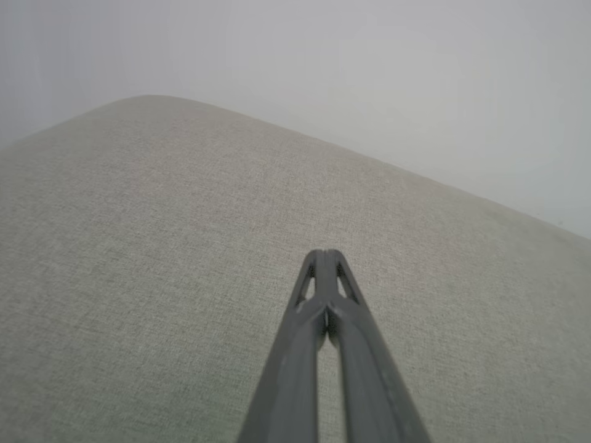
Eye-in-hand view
distance from camera to point [431, 39]?
50.4 cm
From the camera, how far is point [445, 72]?
53.3 cm
In terms of distance to the camera, which is greater: point [131, 107] or point [156, 149]?
Point [131, 107]
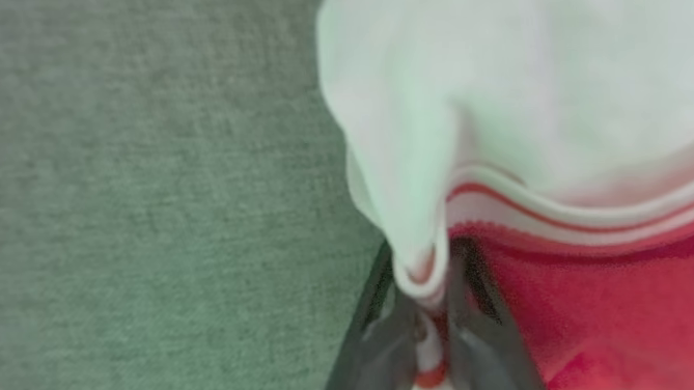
distance from camera to point [155, 337]?
10.7 cm
From the camera, how far is point [79, 212]?
9.9 cm
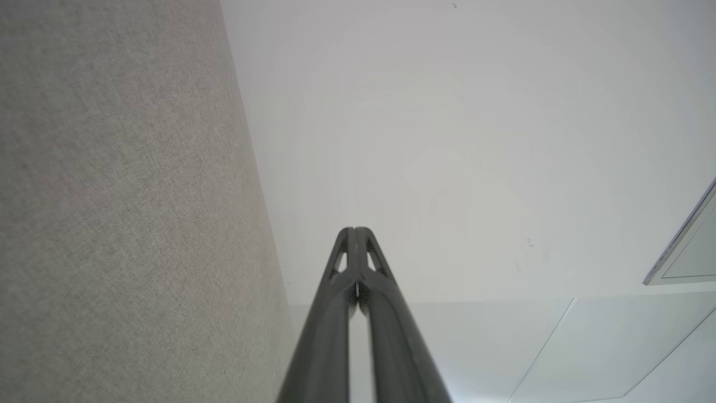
distance from camera to point [300, 232]?
69.7 cm
From the camera, how far is point [152, 197]?
19.1 cm
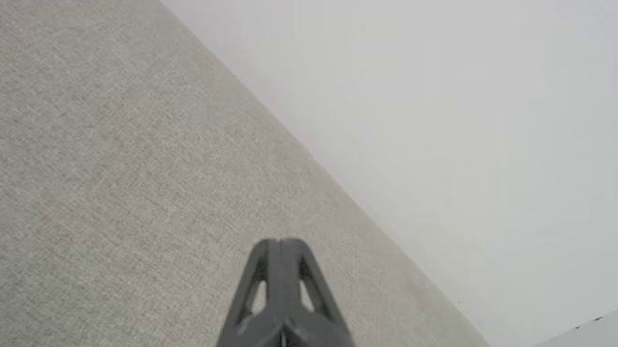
distance from camera to point [35, 341]?
16.4 cm
From the camera, how far is point [236, 111]?
39.3 cm
